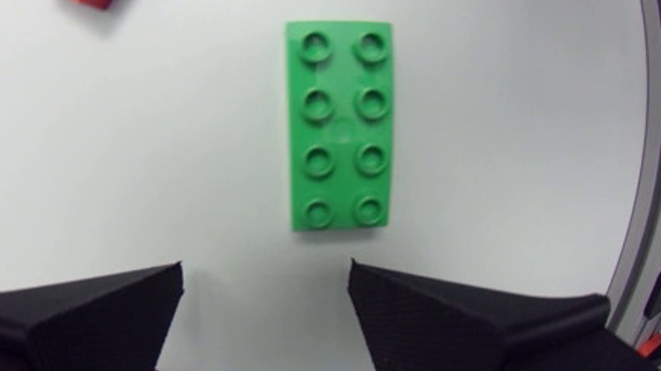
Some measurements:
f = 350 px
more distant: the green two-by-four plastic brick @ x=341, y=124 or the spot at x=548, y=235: The spot at x=548, y=235
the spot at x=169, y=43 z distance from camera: 10.0 cm
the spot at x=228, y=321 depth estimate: 13.6 cm
